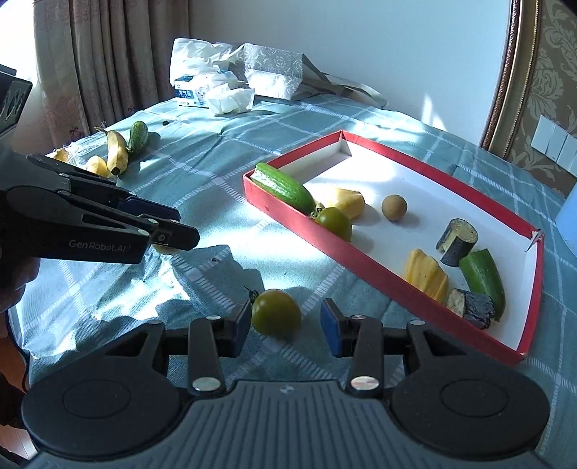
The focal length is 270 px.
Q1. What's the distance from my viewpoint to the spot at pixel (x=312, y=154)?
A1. Roughly 34.5 cm

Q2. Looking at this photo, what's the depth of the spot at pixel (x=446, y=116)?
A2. Roughly 60.9 cm

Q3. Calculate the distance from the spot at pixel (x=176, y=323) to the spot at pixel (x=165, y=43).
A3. Roughly 118.6 cm

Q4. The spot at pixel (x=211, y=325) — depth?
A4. Roughly 8.8 cm

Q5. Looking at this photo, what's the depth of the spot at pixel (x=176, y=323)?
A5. Roughly 18.8 cm

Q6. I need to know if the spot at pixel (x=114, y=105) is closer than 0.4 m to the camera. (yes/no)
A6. No

